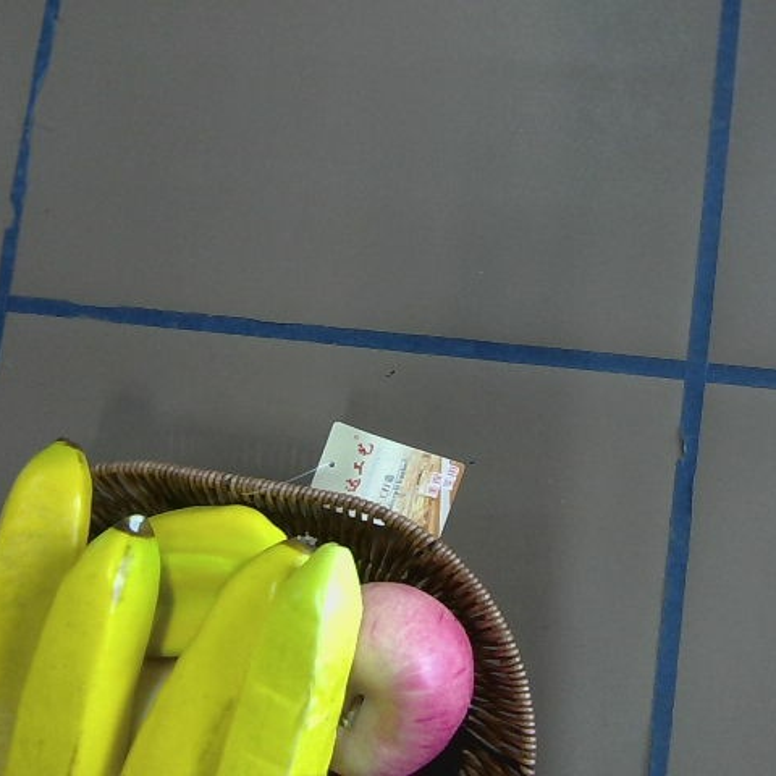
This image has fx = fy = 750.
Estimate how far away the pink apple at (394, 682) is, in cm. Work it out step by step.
True span ≈ 5.4 cm
Edges: (352, 675), (471, 696)
Span in the image = sqrt((471 - 352)^2 + (696 - 675)^2) = 121 px
Distance from the camera = focal length * true span / span in the image = 750 * 5.4 / 121 = 33.5 cm
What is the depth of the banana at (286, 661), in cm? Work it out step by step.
True span ≈ 3.7 cm
Edges: (253, 653), (347, 677)
Span in the image = sqrt((347 - 253)^2 + (677 - 653)^2) = 97 px
Distance from the camera = focal length * true span / span in the image = 750 * 3.7 / 97 = 28.6 cm
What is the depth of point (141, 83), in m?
0.44
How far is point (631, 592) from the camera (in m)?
0.38
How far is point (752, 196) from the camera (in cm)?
38.5
